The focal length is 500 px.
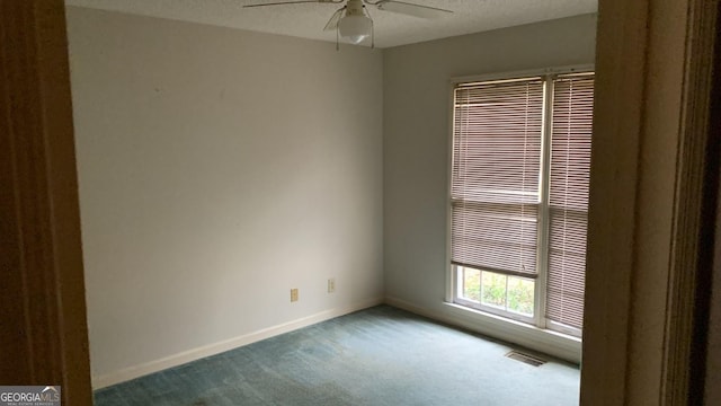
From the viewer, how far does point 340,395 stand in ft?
10.7

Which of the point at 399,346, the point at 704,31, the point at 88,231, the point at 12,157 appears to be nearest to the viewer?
the point at 12,157

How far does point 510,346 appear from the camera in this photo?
3.97 m

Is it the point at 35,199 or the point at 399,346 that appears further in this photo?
the point at 399,346

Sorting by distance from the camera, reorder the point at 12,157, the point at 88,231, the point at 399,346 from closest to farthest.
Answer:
the point at 12,157
the point at 88,231
the point at 399,346

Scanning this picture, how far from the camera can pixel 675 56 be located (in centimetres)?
56

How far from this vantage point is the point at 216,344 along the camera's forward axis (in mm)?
3906

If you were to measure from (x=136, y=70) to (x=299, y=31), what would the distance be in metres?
1.24

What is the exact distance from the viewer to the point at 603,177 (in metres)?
0.62

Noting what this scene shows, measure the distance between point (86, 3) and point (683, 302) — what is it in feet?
11.4

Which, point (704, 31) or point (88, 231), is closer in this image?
point (704, 31)

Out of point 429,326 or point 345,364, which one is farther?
point 429,326

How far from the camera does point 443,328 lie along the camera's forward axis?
14.3 ft

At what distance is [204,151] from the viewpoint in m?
3.73

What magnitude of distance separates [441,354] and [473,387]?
1.74 feet

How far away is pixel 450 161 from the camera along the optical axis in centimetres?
431

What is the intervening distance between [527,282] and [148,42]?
3.31 meters

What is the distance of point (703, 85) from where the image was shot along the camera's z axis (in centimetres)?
56

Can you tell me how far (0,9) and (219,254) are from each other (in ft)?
12.0

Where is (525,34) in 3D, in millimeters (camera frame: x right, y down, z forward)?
(1227, -1252, 3730)

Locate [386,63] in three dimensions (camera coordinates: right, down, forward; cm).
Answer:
(25, -132, 477)

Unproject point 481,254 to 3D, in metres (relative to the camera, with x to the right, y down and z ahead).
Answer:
(1.01, 0.43, 4.20)

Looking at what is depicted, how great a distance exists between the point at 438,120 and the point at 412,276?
4.89 feet
